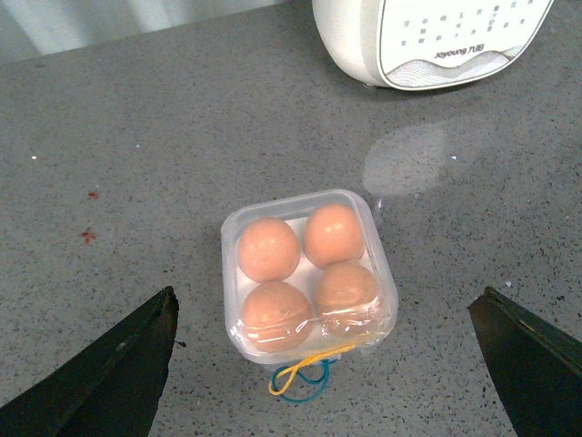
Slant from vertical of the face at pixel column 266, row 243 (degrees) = 73
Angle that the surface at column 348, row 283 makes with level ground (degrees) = 9
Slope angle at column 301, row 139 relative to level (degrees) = 0
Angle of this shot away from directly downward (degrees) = 35
